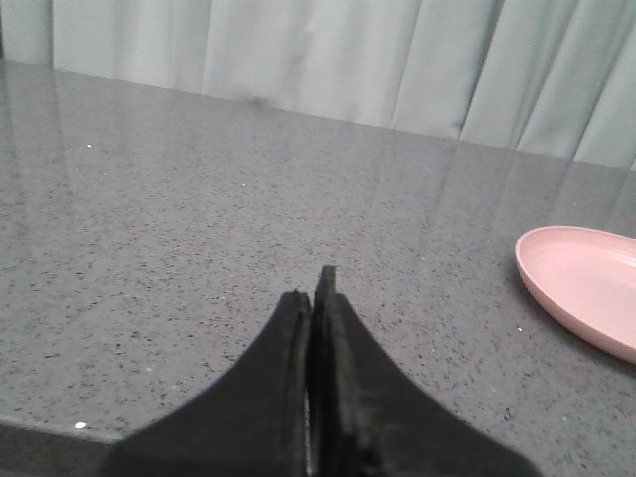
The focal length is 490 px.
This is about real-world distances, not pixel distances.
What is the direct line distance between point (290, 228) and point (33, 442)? 26.7 centimetres
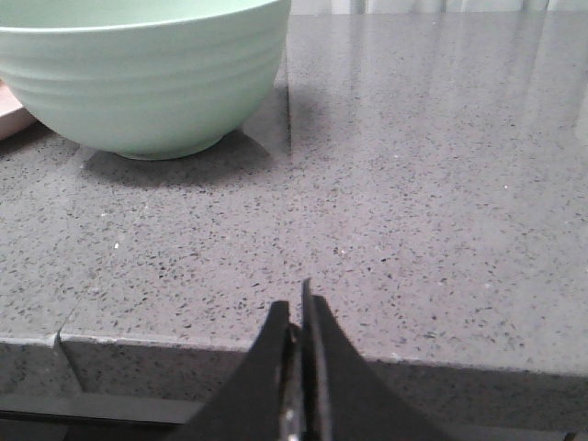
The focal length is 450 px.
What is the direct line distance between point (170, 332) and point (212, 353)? 2.0 centimetres
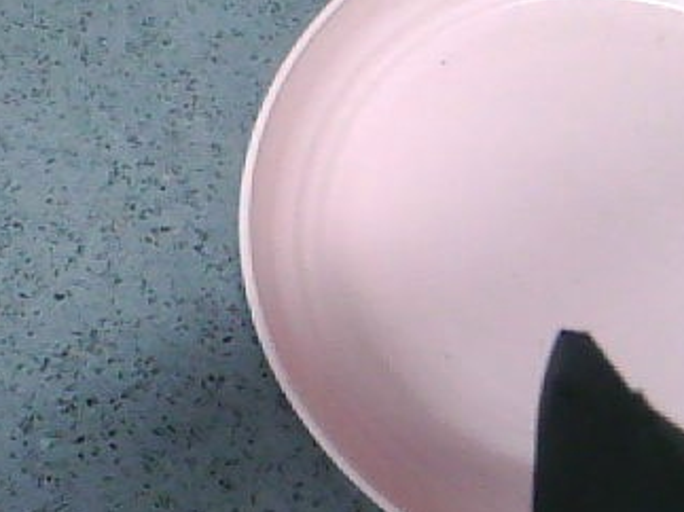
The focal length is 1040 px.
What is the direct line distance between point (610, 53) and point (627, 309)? 7.8 centimetres
